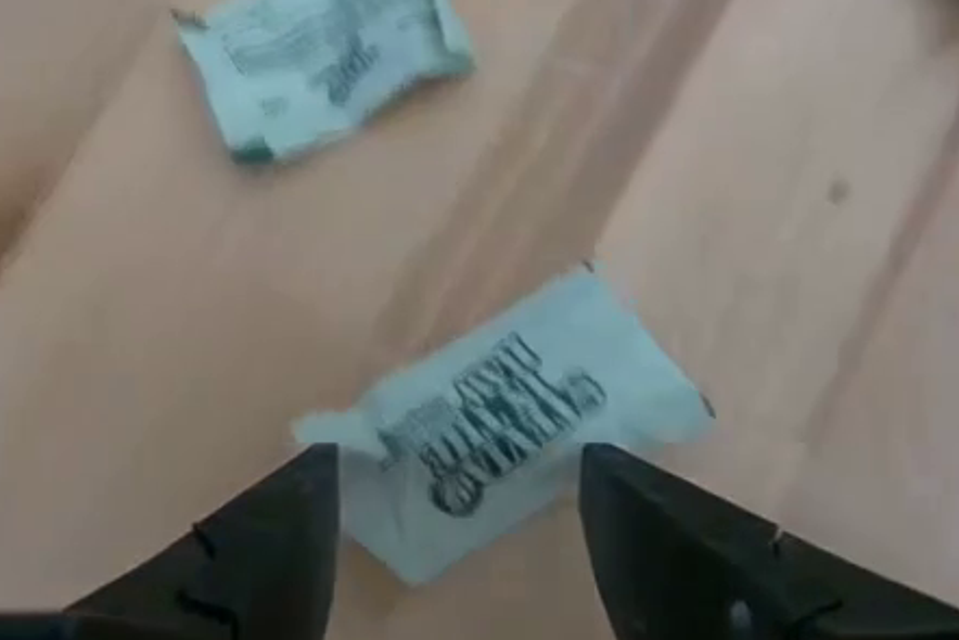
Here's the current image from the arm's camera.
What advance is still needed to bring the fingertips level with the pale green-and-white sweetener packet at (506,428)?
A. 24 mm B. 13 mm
B.

